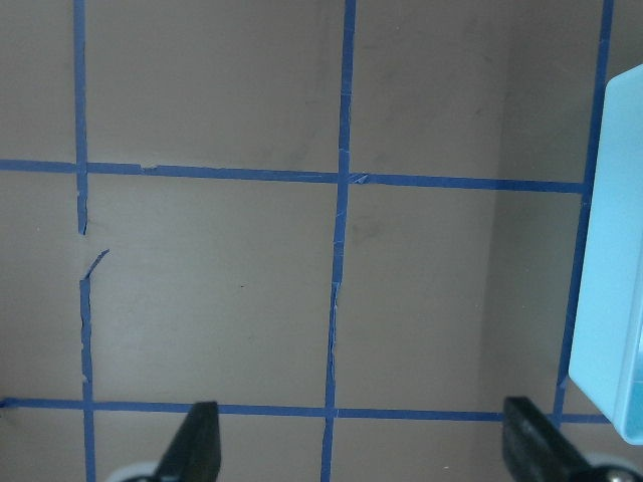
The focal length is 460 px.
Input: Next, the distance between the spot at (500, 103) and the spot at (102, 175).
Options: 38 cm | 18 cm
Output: 38 cm
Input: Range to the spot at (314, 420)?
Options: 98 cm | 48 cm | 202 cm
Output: 48 cm
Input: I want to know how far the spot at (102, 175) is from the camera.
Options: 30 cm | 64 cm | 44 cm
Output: 44 cm
